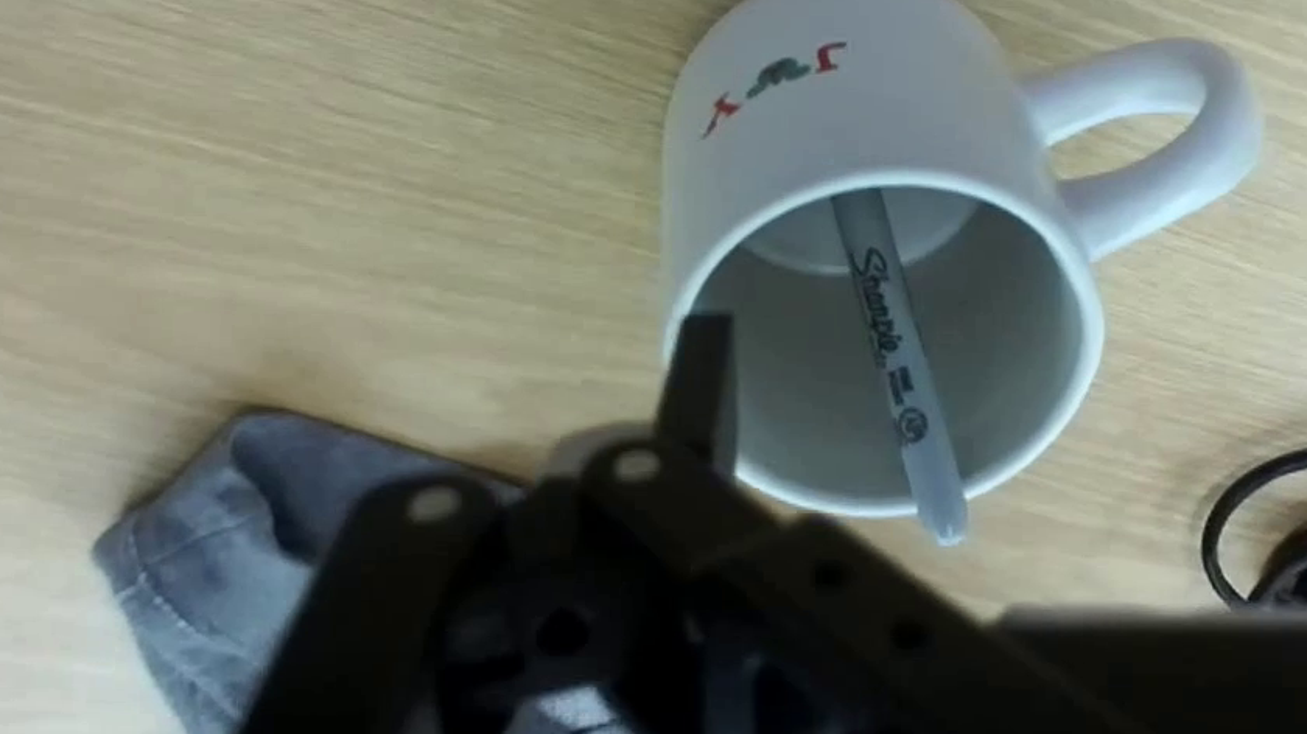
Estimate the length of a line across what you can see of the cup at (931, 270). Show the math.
True size: about 12.1 cm
Edges: (877, 516), (985, 27)
Size in pixels = sqrt((985 - 877)^2 + (516 - 27)^2) = 501 px
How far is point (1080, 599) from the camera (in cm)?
42.0
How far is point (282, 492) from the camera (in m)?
0.355
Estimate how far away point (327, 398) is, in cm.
35.4
